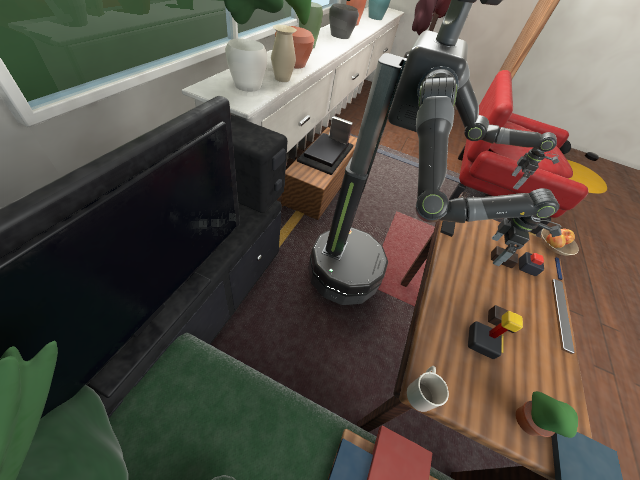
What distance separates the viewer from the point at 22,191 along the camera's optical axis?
61.71 inches

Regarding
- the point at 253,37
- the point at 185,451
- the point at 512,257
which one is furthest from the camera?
the point at 253,37

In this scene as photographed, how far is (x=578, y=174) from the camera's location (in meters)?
3.667

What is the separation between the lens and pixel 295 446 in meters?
1.056

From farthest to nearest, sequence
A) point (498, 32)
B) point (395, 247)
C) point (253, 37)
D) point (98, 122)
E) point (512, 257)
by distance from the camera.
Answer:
point (498, 32) > point (253, 37) > point (395, 247) > point (98, 122) > point (512, 257)

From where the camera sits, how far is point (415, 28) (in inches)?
128.93

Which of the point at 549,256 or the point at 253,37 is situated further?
the point at 253,37

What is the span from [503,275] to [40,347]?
1.661 m

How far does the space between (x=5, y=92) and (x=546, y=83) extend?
5294 millimetres

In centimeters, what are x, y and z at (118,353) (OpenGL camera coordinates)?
(-76.3, -43.0, -109.6)

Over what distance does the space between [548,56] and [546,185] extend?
8.389 feet

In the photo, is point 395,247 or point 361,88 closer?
point 395,247

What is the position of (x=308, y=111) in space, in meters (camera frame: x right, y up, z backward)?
(-0.091, 1.019, -2.293)

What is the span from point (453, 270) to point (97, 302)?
132.9 centimetres

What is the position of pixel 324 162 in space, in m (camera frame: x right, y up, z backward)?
(0.036, 0.624, -2.331)

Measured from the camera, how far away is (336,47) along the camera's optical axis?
2514 mm

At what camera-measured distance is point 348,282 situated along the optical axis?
1785 millimetres

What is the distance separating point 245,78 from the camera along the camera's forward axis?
1.644 meters

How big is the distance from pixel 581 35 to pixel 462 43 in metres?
3.927

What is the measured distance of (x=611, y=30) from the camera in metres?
3.311

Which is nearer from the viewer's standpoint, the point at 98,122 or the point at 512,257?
the point at 512,257

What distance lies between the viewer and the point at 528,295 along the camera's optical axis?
125.2cm

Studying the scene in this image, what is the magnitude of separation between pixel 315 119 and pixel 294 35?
0.688 m
